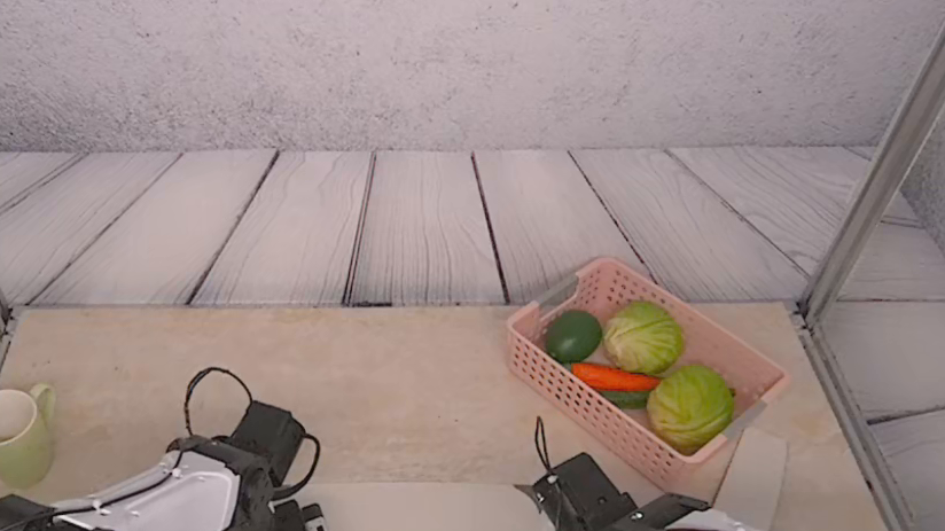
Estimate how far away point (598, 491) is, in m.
0.750
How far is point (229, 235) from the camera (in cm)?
117.8
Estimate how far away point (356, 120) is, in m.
1.049
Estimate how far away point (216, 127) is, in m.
1.059
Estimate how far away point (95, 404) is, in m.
1.130
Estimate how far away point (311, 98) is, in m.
1.025
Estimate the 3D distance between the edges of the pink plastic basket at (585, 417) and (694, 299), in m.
0.232
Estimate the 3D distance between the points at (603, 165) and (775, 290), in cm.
36.4
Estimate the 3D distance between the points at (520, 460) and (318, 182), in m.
0.436
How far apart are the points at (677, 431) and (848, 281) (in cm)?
39.6
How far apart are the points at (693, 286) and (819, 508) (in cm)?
36.9
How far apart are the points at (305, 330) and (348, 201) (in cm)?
19.6
